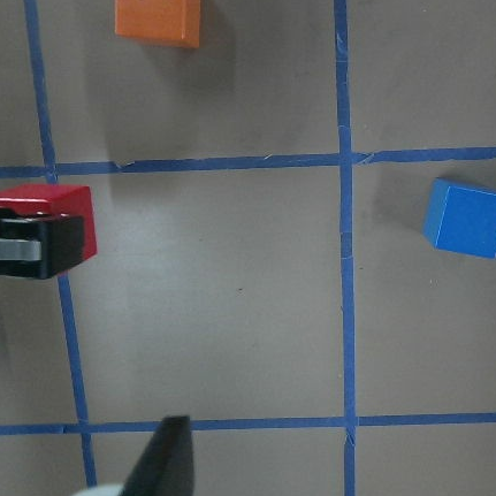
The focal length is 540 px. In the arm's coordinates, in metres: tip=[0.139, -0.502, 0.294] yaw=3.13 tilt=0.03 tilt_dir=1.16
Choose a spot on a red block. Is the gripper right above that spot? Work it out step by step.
Red block: pixel (31, 200)
Going straight down, the gripper lands at: (331, 250)
Gap right in the picture ≈ -0.177 m
Gap up in the picture ≈ 0.058 m
Picture right, in the arm's axes = (cos(yaw), sin(yaw)) = (cos(3.13), sin(3.13)) = (-1.000, 0.012)
Picture up, in the arm's axes = (-sin(yaw), cos(yaw)) = (-0.012, -1.000)
Move = gap right × picture right + gap up × picture up = -0.177 × (-1.000, 0.012) + 0.058 × (-0.012, -1.000) = (0.176, -0.060) m
Target = tip + move = (0.139, -0.502) + (0.176, -0.060) = (0.315, -0.562) m
Length of the move = √(0.176² + (-0.060)²) = 0.186 m
Lined up (within 0.02 m)? 0.186 ≥ 0.02, so no
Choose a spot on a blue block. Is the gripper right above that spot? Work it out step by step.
Blue block: pixel (466, 218)
Going straight down, the gripper lands at: (331, 250)
Gap right in the picture ≈ 0.100 m
Gap up in the picture ≈ 0.032 m
Picture right, in the arm's axes = (cos(yaw), sin(yaw)) = (cos(3.13), sin(3.13)) = (-1.000, 0.012)
Picture up, in the arm's axes = (-sin(yaw), cos(yaw)) = (-0.012, -1.000)
Move = gap right × picture right + gap up × picture up = 0.100 × (-1.000, 0.012) + 0.032 × (-0.012, -1.000) = (-0.100, -0.031) m
Target = tip + move = (0.139, -0.502) + (-0.100, -0.031) = (0.039, -0.533) m
Length of the move = √((-0.100)² + (-0.031)²) = 0.105 m
Lined up (within 0.02 m)? 0.105 ≥ 0.02, so no
